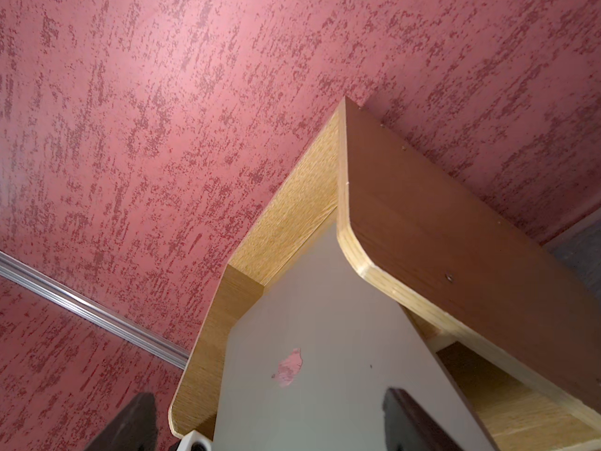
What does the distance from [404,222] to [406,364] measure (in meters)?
0.09

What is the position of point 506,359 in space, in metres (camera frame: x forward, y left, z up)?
(0.196, -0.118, -0.073)

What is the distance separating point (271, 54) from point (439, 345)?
389mm

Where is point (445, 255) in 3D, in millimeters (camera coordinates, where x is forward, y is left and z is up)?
(235, -100, -20)

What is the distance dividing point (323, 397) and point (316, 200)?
0.892 feet

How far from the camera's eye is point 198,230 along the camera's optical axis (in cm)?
60.5

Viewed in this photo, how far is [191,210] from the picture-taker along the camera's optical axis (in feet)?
1.90

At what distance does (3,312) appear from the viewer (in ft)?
2.15

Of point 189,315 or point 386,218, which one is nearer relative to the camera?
point 386,218

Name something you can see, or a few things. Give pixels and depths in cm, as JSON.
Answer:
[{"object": "lid", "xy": [308, 416], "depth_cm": 21.6}]

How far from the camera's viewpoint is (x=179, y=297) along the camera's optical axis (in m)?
0.72

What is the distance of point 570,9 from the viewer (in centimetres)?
39.4

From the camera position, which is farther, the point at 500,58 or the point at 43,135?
the point at 43,135

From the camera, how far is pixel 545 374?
20.7cm

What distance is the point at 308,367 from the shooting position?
0.821 feet

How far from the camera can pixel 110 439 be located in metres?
0.07

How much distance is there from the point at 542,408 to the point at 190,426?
0.34m

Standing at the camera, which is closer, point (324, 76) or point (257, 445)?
point (257, 445)
